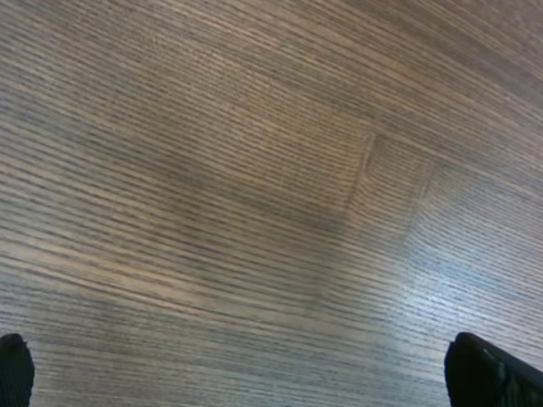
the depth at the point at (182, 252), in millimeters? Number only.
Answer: 160
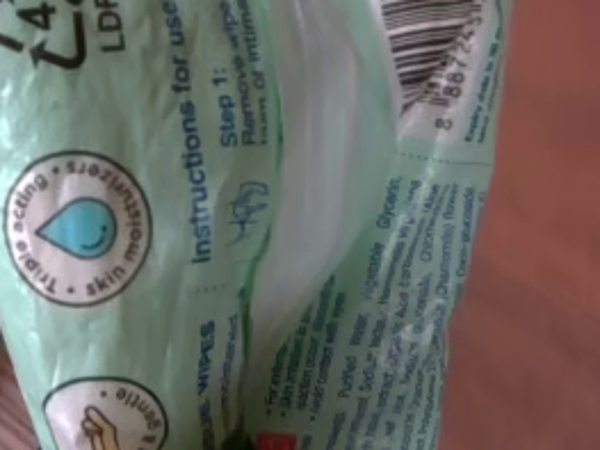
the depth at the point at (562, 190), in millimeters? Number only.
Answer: 262
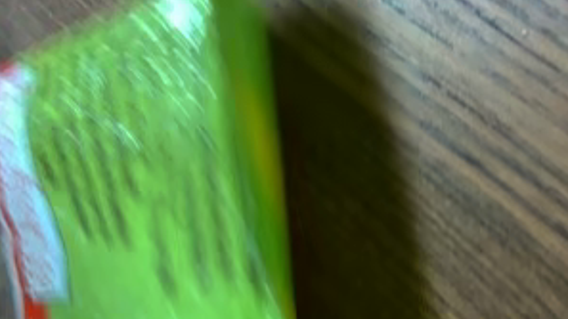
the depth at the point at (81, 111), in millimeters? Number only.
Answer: 114
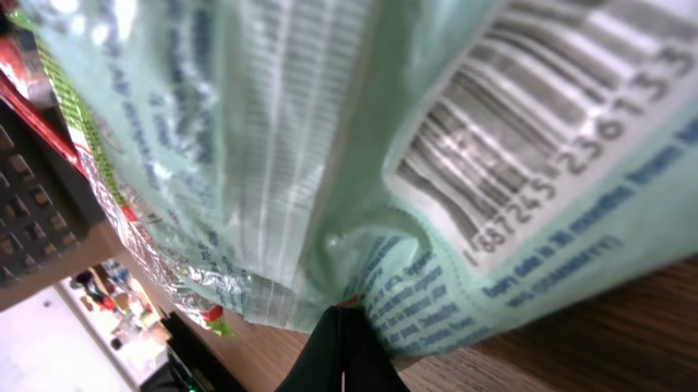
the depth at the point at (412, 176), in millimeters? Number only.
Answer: 63
